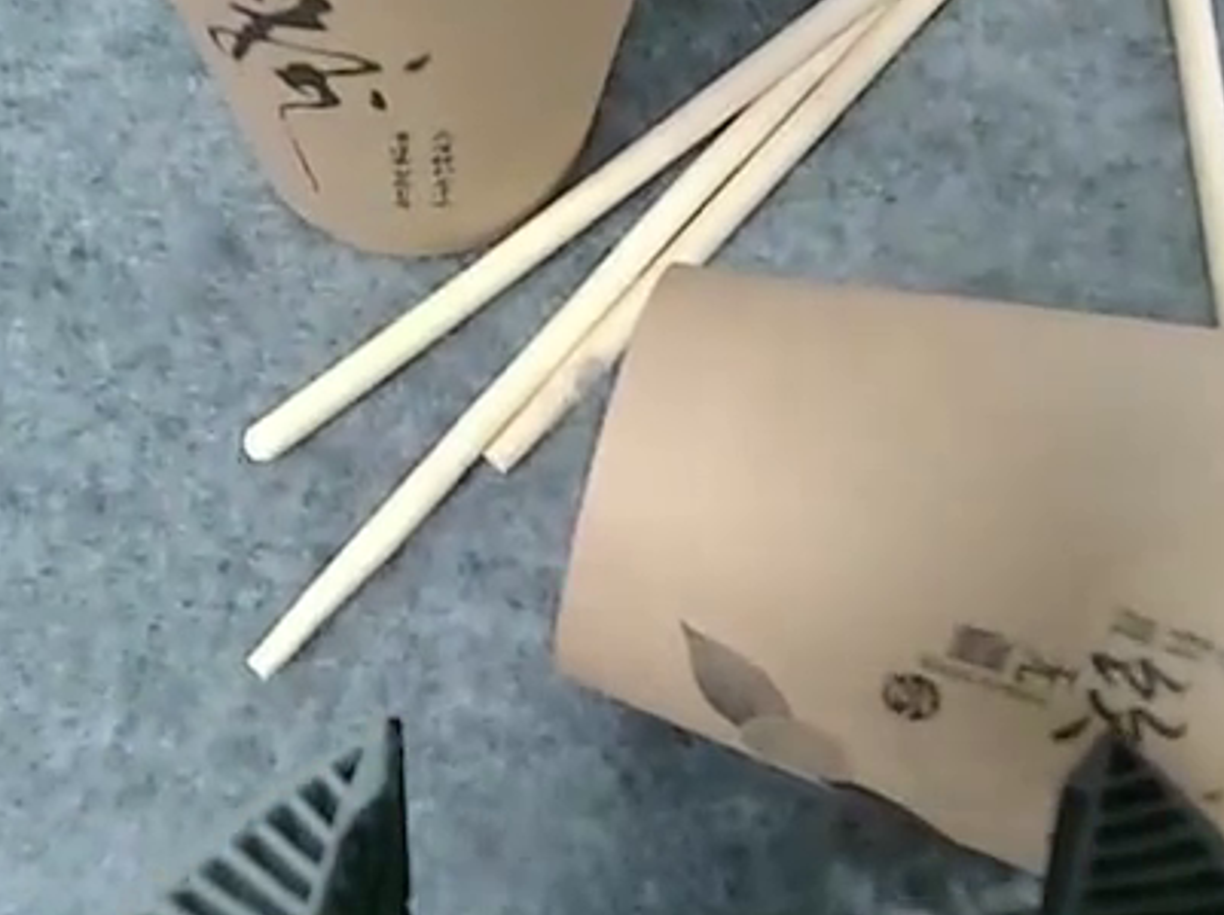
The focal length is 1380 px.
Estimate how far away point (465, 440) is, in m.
0.184
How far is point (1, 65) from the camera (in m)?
0.197
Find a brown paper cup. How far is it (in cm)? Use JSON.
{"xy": [905, 544], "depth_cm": 13.3}
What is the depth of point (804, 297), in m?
0.147
